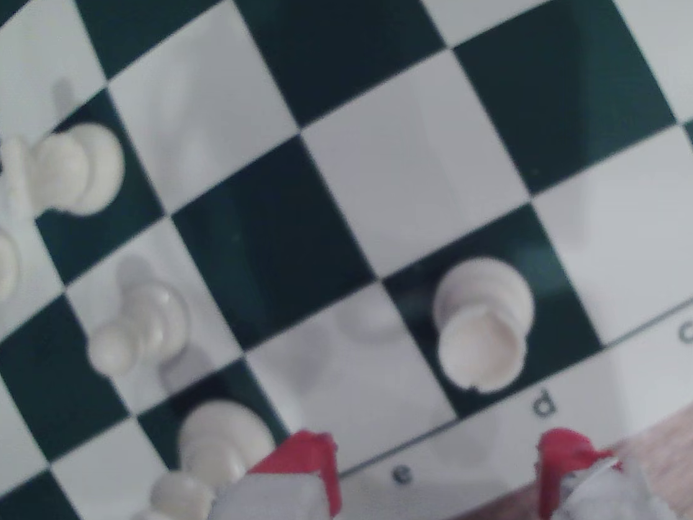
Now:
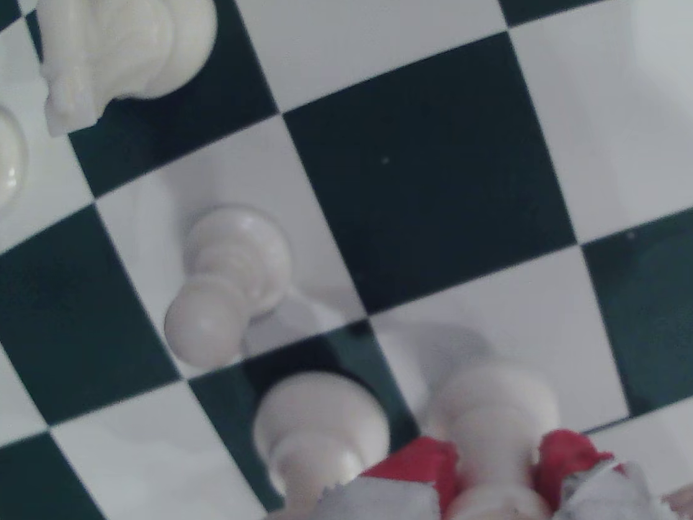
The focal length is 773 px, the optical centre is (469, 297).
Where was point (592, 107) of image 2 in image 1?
[367, 176]
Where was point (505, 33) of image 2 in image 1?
[299, 135]
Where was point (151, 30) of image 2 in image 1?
[71, 164]
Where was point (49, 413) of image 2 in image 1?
[48, 452]
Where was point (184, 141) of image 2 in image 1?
[113, 242]
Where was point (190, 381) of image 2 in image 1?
[138, 417]
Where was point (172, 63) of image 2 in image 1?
[91, 188]
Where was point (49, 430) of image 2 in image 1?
[49, 466]
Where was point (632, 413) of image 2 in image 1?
[459, 415]
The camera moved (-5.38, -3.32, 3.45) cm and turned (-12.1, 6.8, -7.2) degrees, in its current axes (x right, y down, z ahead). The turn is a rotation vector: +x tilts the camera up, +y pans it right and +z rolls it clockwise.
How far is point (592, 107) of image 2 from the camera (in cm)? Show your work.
Same point in image 1: (367, 176)
Lens distortion: too large to triangulate
Estimated depth ~ 11.5 cm
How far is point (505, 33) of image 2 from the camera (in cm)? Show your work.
Same point in image 1: (299, 135)
Lens distortion: too large to triangulate
Estimated depth ~ 10.9 cm
